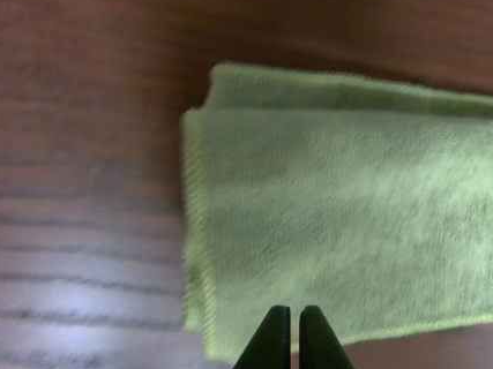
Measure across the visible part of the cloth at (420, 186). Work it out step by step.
Real size ≈ 11.7 cm
Endpoints: (420, 87), (420, 331)
Apparent size = 331 - 87 = 244 px
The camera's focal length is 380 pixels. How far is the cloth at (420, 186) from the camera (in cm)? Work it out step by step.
Distance = focal length * real size / apparent size = 380 * 11.7 / 244 = 18.2 cm
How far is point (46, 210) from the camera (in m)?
0.134
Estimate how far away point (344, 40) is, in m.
0.153
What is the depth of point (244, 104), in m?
0.143
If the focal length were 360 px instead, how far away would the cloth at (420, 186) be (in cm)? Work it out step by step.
Distance = focal length * real size / apparent size = 360 * 11.7 / 244 = 17.3 cm
